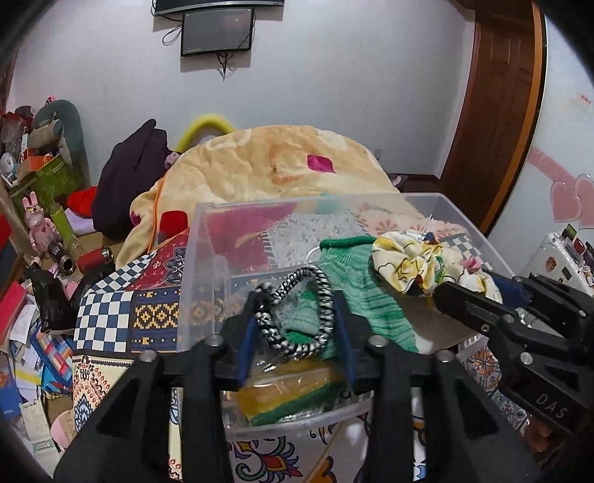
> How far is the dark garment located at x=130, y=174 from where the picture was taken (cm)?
Around 53.0 cm.
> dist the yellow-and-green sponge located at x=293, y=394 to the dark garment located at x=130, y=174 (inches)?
~28.2 in
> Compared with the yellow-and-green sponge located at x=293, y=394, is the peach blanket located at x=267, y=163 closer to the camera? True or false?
false
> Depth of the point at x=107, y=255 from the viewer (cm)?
Estimated at 49.7 cm.
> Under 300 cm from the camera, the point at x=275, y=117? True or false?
true
